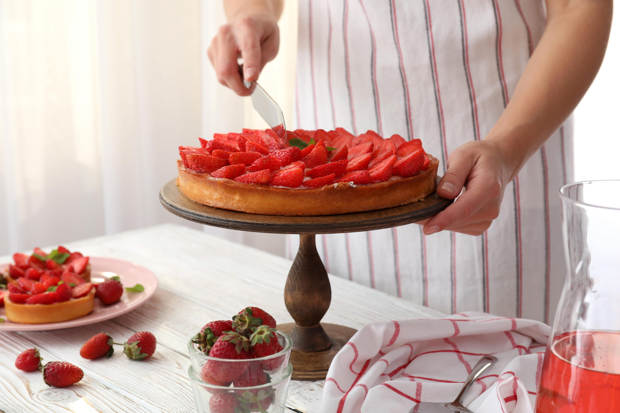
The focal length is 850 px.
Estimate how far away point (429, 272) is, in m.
1.233
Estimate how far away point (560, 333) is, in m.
0.658
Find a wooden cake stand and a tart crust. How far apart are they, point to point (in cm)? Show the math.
Wooden cake stand: pixel (306, 267), depth ≈ 89.4 cm
Tart crust: pixel (305, 196), depth ≈ 80.6 cm
Gap across the image ≈ 7.3 cm
Depth gap = 89.4 - 80.6 = 8.8 cm
Straight-line distance = sqrt(gap across the image^2 + depth gap^2) = sqrt(7.3^2 + 8.8^2) = 11.4 cm
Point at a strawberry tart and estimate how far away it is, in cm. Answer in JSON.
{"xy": [305, 172], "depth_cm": 85.2}
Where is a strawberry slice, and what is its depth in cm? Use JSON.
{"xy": [328, 169], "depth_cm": 84.3}
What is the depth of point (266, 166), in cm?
84.7
